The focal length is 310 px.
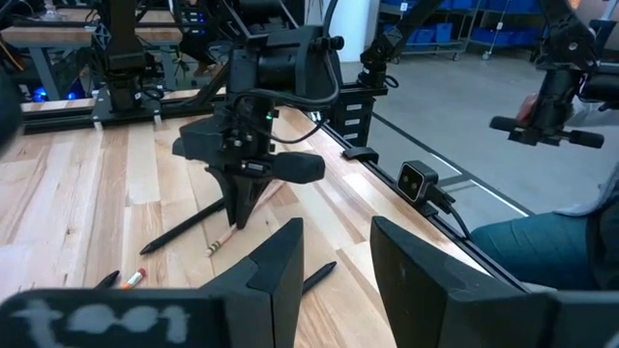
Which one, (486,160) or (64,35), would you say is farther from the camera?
(486,160)

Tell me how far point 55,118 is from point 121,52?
20.0cm

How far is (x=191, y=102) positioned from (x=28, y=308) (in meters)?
0.711

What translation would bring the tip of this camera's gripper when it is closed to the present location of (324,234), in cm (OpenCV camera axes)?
(0.6, 5.2, 28.2)

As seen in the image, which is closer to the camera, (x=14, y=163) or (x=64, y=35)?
(x=14, y=163)

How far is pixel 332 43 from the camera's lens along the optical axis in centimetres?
27.8

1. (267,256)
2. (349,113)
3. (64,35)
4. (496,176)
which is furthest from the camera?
(496,176)

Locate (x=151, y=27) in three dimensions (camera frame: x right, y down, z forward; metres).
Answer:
(-0.923, -0.863, 1.788)

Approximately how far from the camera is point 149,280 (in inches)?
12.51

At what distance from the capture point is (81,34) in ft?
5.058

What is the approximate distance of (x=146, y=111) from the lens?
2.085 feet

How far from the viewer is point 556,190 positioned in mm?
2200

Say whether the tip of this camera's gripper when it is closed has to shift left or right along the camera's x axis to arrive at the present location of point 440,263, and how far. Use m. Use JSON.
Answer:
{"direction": "right", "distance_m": 0.019}

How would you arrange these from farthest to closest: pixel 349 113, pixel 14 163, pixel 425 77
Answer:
pixel 425 77, pixel 349 113, pixel 14 163

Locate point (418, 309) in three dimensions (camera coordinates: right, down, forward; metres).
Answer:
(0.024, 0.030, 0.071)

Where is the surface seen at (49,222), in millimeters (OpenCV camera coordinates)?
(-321, 56, 379)

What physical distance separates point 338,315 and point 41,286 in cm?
30.4

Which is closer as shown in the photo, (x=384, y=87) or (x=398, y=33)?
(x=398, y=33)

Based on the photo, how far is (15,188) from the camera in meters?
0.433

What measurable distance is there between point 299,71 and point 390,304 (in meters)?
0.234

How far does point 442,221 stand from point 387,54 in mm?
533

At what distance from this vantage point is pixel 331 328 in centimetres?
28.5

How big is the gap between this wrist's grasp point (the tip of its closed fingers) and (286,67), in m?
0.218

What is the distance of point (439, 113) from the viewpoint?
3.369m

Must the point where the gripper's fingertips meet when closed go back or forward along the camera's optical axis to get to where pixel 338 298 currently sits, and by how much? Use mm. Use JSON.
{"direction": "forward", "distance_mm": 204}

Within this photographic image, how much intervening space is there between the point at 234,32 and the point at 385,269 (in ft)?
0.943

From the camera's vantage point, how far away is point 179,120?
0.664 meters
